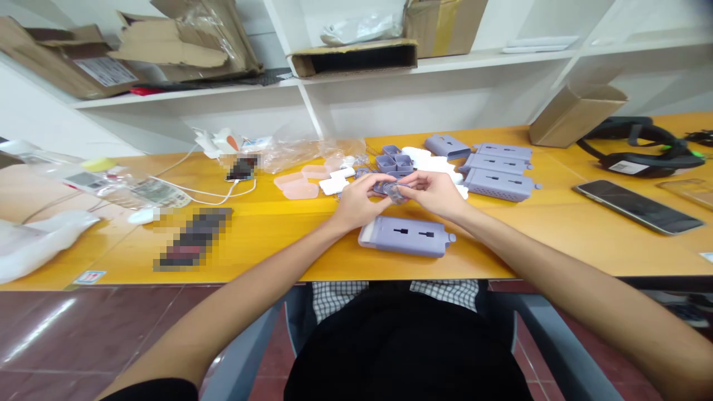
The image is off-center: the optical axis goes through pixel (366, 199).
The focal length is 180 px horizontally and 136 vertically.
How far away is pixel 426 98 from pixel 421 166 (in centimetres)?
59.7

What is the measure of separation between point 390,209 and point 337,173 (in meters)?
0.184

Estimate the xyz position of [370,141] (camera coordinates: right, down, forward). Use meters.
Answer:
(0.013, -0.248, 0.578)

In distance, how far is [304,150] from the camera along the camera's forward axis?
54.9 cm

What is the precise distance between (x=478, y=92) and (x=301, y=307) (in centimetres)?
116.9

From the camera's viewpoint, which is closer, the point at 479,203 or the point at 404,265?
the point at 404,265

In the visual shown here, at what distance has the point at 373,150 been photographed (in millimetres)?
553

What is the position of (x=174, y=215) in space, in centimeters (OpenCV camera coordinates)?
(-45.8, 5.4, 42.5)

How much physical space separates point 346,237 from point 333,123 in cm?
82.2

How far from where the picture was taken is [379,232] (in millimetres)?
298

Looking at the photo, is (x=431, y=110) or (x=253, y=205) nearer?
(x=253, y=205)

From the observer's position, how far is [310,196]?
422 mm

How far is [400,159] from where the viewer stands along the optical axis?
1.616 feet

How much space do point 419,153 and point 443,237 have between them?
0.322 meters

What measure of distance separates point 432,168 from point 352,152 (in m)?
0.223

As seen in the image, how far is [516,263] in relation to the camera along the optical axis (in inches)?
9.48

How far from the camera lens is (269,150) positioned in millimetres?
579

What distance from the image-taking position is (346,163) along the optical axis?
1.557ft

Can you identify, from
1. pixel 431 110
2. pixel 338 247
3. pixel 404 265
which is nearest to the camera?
pixel 404 265

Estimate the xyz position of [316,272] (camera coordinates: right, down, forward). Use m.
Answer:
(-0.082, 0.162, 0.293)

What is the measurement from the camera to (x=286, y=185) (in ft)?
1.422

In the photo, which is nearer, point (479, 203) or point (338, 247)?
point (338, 247)

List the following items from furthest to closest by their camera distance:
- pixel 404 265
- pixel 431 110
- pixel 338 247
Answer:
pixel 431 110, pixel 338 247, pixel 404 265
